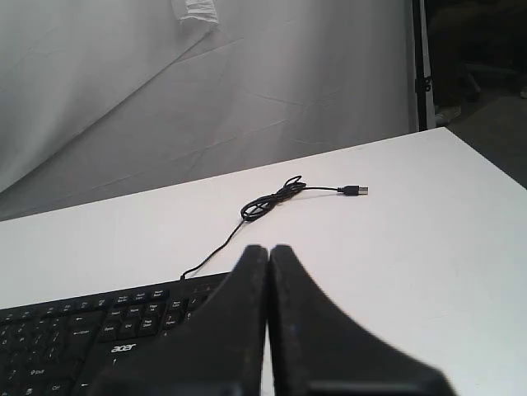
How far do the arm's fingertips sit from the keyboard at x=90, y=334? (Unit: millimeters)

327

